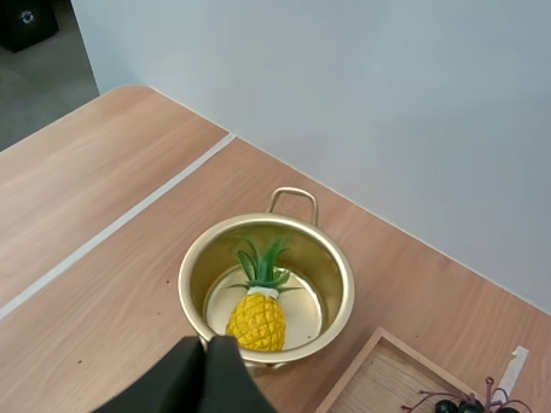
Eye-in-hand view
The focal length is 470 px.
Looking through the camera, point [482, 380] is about 46 centimeters away.
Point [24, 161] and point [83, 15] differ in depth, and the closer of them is point [24, 161].
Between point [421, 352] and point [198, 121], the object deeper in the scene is point [198, 121].
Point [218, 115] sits 68 centimeters from the camera.
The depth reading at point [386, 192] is 56 centimeters.
